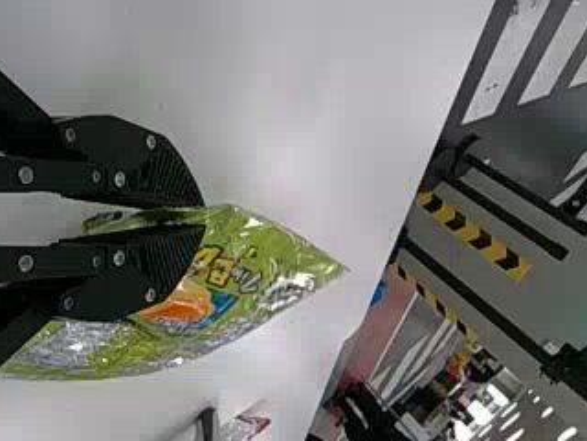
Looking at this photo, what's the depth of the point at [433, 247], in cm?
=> approximately 261.7 cm
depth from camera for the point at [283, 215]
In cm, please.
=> approximately 42.0 cm
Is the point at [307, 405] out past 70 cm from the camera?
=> yes
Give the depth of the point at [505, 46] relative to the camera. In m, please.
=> approximately 2.094 m
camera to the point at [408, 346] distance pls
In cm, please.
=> approximately 556.1 cm
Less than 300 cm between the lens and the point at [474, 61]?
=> yes
